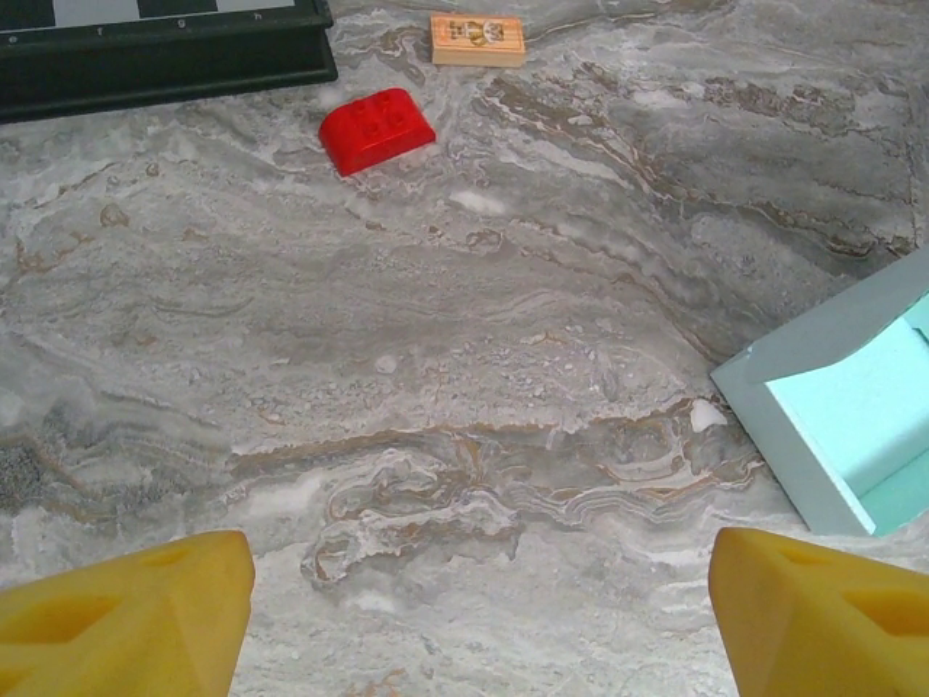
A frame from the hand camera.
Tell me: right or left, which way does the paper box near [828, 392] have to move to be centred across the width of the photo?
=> Left
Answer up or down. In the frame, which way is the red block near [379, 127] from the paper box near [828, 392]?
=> Up
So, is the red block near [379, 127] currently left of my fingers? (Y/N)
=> Y
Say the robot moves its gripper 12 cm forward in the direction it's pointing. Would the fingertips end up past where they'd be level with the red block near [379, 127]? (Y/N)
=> N
